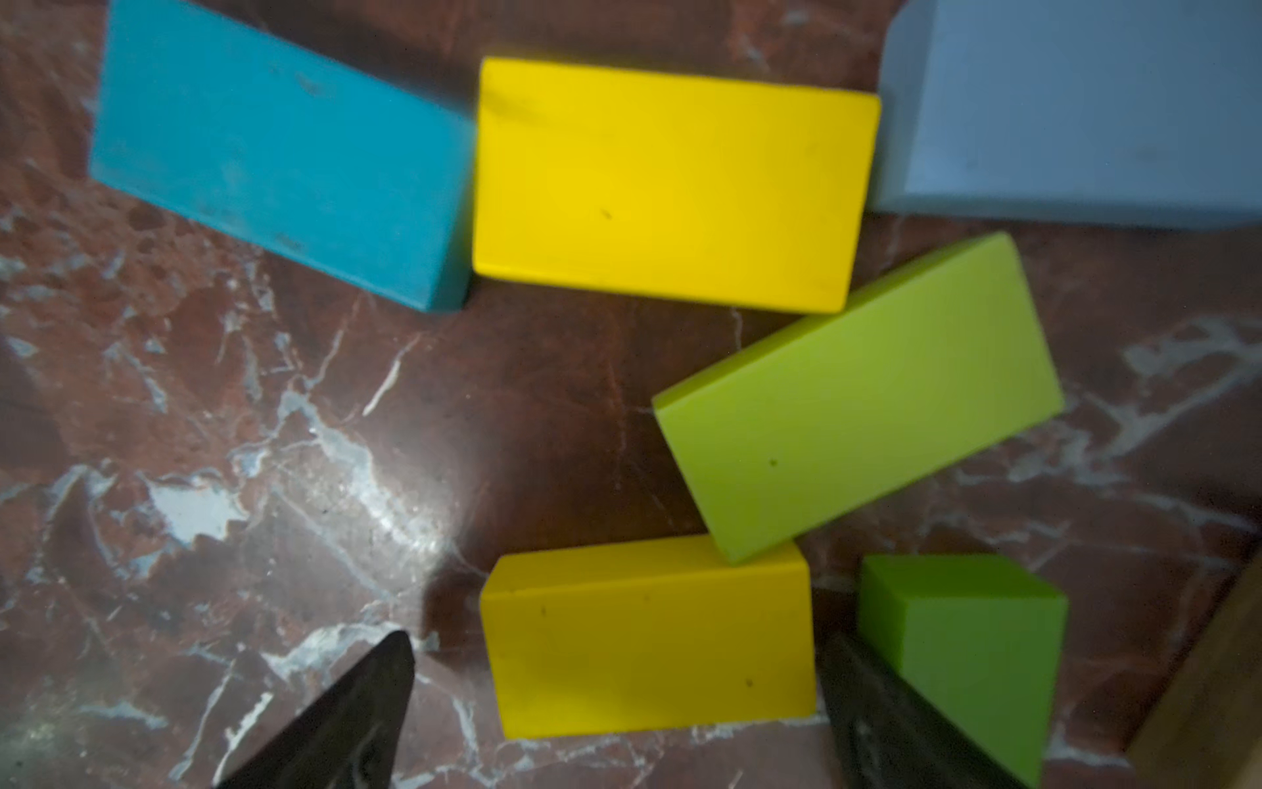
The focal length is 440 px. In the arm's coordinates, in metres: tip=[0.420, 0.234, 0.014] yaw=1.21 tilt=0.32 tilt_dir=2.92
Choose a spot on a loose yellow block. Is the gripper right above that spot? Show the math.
Loose yellow block: pixel (649, 682)
Going straight down, the gripper lands at: (619, 649)
Error right in the image ≈ 0.007 m
Error up in the image ≈ 0.002 m
Image right, in the arm's axes = (cos(yaw), sin(yaw)) = (cos(1.21), sin(1.21)) = (0.353, 0.936)
Image up, in the arm's axes = (-sin(yaw), cos(yaw)) = (-0.936, 0.353)
Move = error right * image right + error up * image up = 0.007 * (0.353, 0.936) + 0.002 * (-0.936, 0.353) = (0.001, 0.007) m
Target = tip + move = (0.420, 0.234) + (0.001, 0.007) = (0.421, 0.241) m
Length of the move = sqrt(0.001^2 + 0.007^2) = 0.007 m
Lined up (within 0.02 m)? 0.007 < 0.02, so yes
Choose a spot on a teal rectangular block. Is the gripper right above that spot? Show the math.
Teal rectangular block: pixel (273, 150)
Going straight down, the gripper lands at: (619, 649)
Error right in the image ≈ -0.055 m
Error up in the image ≈ 0.089 m
Image right, in the arm's axes = (cos(yaw), sin(yaw)) = (cos(1.21), sin(1.21)) = (0.353, 0.936)
Image up, in the arm's axes = (-sin(yaw), cos(yaw)) = (-0.936, 0.353)
Move = error right * image right + error up * image up = -0.055 * (0.353, 0.936) + 0.089 * (-0.936, 0.353) = (-0.103, -0.020) m
Target = tip + move = (0.420, 0.234) + (-0.103, -0.020) = (0.317, 0.214) m
Length of the move = sqrt((-0.103)^2 + (-0.020)^2) = 0.105 m
Lined up (within 0.02 m)? 0.105 >= 0.02, so no
